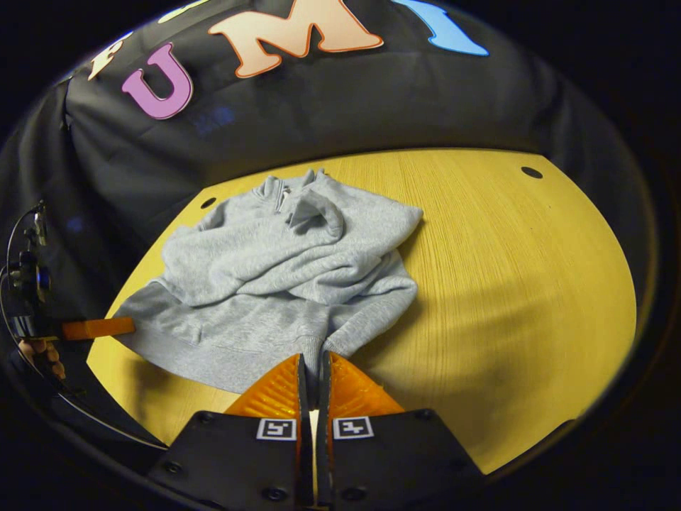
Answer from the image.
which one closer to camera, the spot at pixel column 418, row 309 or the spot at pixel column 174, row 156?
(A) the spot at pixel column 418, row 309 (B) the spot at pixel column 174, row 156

(A)

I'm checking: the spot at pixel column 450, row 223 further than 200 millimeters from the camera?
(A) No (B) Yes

(B)

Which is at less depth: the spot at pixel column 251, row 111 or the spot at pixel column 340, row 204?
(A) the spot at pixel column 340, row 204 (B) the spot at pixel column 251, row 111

(A)

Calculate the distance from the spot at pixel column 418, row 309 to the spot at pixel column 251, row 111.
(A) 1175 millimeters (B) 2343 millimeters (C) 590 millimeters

(C)

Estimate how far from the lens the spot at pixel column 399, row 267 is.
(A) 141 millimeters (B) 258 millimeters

(B)

